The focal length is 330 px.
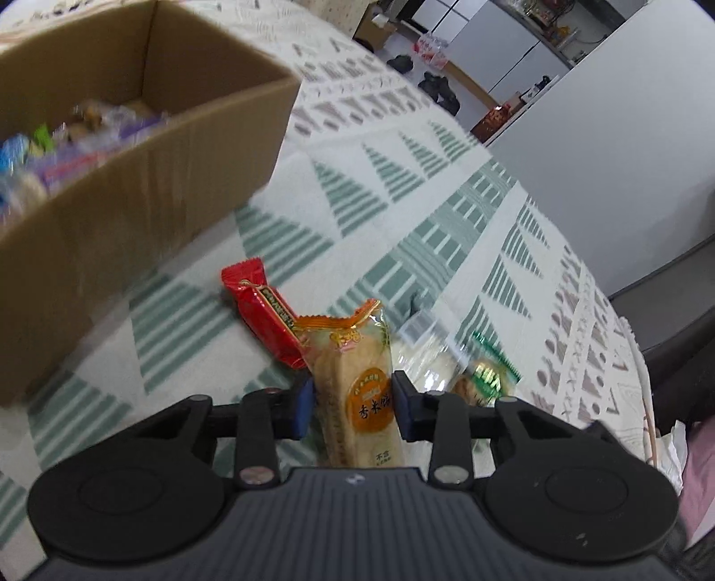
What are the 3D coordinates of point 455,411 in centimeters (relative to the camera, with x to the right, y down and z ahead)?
(2.9, 3.2, 8.7)

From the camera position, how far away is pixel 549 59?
157.3 centimetres

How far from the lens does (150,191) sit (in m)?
0.10

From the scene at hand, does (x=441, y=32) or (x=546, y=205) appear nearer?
(x=546, y=205)

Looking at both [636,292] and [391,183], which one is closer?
[391,183]

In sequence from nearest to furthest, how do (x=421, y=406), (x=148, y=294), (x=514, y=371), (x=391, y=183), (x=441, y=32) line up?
(x=421, y=406) < (x=148, y=294) < (x=514, y=371) < (x=391, y=183) < (x=441, y=32)

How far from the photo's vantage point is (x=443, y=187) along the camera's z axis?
0.35m

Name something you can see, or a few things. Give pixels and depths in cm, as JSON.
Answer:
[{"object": "rice cracker pack", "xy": [355, 384], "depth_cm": 12.7}, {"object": "patterned tablecloth", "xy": [402, 188], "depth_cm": 30.8}, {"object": "red snack", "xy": [264, 313], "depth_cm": 16.1}]

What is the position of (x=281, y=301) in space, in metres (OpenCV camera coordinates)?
(-0.038, 0.003, 0.170)

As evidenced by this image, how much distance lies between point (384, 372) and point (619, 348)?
49.0 centimetres

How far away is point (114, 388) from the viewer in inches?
4.93

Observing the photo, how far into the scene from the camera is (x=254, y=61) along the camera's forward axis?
0.434 feet

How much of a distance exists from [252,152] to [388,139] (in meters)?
0.24

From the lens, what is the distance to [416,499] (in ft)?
0.17

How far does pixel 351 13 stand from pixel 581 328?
0.87 m

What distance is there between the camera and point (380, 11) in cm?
211.8

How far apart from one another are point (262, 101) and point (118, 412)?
6.15 inches

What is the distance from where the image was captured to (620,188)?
1008 millimetres
